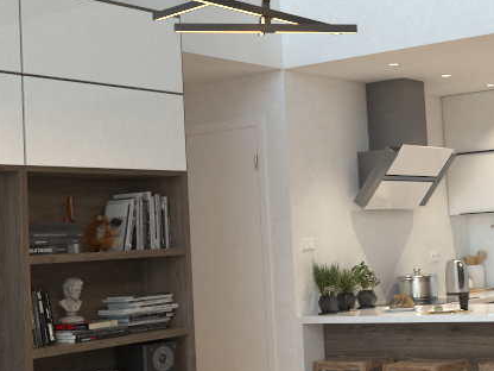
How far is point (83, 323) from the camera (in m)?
4.843
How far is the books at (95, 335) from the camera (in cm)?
483.3
